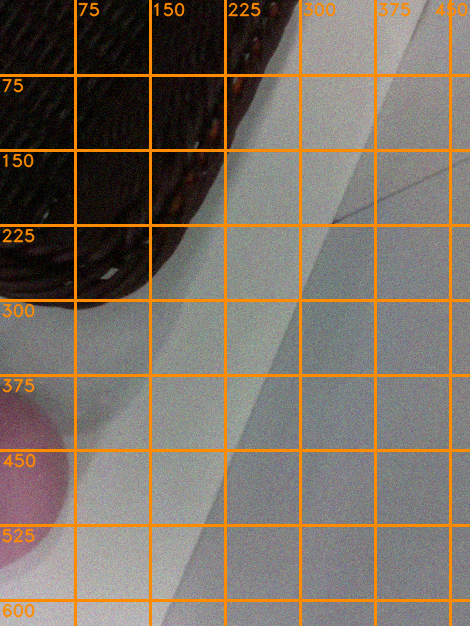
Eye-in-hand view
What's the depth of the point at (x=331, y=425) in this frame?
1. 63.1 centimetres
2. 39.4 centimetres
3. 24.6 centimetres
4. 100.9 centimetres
3
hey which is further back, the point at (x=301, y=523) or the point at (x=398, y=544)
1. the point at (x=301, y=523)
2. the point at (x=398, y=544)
1
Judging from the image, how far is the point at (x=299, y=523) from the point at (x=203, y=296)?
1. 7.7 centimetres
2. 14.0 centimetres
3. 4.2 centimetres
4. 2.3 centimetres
2
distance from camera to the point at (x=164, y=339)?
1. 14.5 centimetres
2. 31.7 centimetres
2
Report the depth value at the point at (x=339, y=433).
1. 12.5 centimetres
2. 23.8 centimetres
2
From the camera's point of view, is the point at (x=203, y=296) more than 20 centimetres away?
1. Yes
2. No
1
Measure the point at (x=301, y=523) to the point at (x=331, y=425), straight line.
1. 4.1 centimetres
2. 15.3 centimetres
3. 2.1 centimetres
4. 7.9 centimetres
1
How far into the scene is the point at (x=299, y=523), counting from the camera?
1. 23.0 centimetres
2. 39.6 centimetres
1
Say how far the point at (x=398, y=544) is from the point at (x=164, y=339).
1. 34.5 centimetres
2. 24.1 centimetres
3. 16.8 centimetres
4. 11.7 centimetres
3
